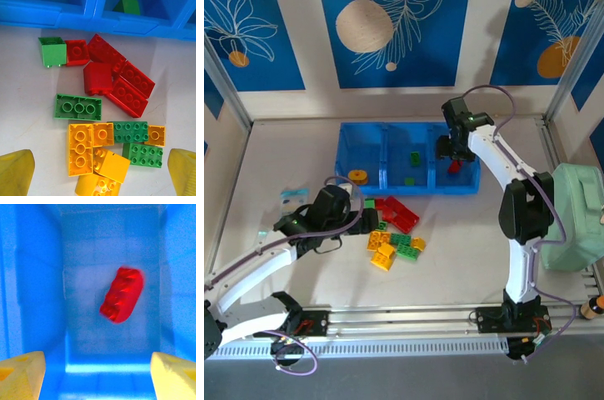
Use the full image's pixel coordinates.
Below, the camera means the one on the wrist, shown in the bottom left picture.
the red brick at (122,294) left or right of hand:
Right
depth reading for the red brick at (122,294):
18 cm
